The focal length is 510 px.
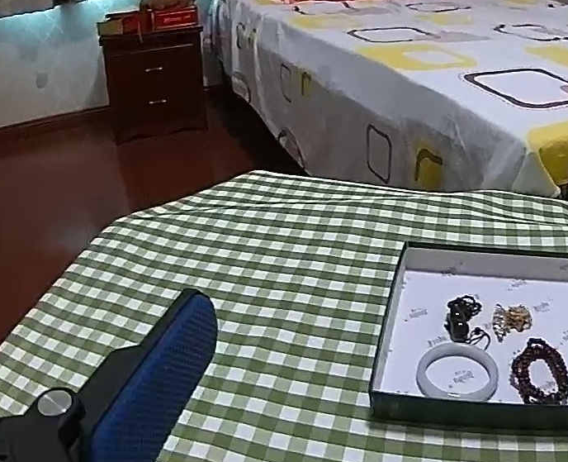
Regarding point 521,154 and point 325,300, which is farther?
point 521,154

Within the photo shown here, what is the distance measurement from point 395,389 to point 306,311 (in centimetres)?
13.0

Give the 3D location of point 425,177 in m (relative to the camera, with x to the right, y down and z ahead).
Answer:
(0.258, -0.097, 0.901)

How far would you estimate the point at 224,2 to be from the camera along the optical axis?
2.154 m

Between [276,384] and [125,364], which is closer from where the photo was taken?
[125,364]

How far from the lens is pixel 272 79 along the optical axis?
162.0 cm

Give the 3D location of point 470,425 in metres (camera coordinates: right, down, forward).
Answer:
(0.134, 0.156, 0.359)

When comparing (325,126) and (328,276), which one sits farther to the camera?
(325,126)

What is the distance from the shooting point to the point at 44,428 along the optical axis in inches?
3.01

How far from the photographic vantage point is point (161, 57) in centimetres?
207.7

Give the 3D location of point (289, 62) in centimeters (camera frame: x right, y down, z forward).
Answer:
(0.4, -48.8, 144.4)

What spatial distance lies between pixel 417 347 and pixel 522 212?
0.299m

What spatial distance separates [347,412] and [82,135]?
7.457ft

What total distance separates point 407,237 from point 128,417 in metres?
0.535

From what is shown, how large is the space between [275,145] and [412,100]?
47.91 inches

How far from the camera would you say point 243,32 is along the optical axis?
6.140 feet

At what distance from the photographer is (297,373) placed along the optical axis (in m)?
0.434

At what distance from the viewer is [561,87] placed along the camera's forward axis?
2.774 feet

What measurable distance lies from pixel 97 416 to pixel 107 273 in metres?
0.519

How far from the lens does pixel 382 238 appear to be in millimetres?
594

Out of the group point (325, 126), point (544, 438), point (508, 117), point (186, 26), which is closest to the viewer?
point (544, 438)

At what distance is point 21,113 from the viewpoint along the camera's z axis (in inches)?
91.31

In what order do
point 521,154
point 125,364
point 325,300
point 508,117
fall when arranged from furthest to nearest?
point 508,117, point 521,154, point 325,300, point 125,364
